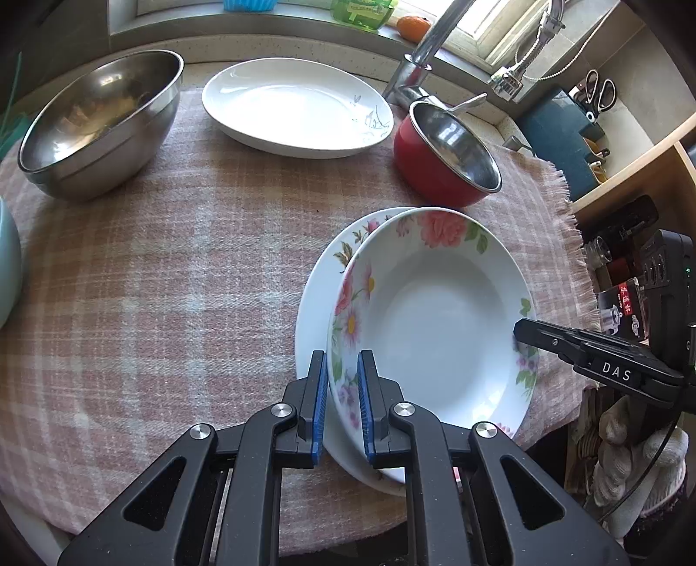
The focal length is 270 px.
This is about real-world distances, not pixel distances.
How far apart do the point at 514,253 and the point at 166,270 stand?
1.117ft

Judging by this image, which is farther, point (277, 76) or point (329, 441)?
point (277, 76)

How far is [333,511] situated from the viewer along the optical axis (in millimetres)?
133

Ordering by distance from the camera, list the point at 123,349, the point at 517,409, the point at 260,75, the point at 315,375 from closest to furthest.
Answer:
the point at 315,375
the point at 123,349
the point at 517,409
the point at 260,75

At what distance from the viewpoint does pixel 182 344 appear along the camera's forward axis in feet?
0.449

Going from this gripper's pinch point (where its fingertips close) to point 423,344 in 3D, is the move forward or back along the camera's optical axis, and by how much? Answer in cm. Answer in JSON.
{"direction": "forward", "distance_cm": 4.2}

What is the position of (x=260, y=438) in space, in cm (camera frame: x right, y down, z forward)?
(-2.3, 4.2, 6.5)

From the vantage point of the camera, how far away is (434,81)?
0.359m

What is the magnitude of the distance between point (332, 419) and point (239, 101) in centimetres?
28.2

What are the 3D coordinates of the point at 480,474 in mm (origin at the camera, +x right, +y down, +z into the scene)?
(37, 50, 52)

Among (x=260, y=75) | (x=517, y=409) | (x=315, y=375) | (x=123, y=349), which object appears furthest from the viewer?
(x=260, y=75)

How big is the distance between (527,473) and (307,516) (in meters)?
0.148

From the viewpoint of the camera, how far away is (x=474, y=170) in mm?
234

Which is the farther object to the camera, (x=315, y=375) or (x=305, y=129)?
(x=305, y=129)

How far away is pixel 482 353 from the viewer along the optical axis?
0.183 metres

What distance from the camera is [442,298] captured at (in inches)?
7.15

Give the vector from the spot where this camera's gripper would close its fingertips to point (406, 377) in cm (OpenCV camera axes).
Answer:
(4.1, 2.2, 3.3)

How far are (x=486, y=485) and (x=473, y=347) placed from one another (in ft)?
0.489

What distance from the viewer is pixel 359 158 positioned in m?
0.223

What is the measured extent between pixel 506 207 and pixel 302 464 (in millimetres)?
359

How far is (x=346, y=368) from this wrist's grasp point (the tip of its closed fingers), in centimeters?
0.8

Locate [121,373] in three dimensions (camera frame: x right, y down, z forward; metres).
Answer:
(-0.137, 0.052, 0.116)

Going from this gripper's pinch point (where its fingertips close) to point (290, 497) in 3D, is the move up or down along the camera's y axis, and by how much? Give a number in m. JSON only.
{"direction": "down", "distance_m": 0.097}

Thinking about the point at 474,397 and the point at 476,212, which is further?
the point at 476,212

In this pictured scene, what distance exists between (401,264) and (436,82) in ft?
1.434

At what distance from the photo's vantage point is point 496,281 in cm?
18.7

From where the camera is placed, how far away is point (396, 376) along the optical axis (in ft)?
0.528
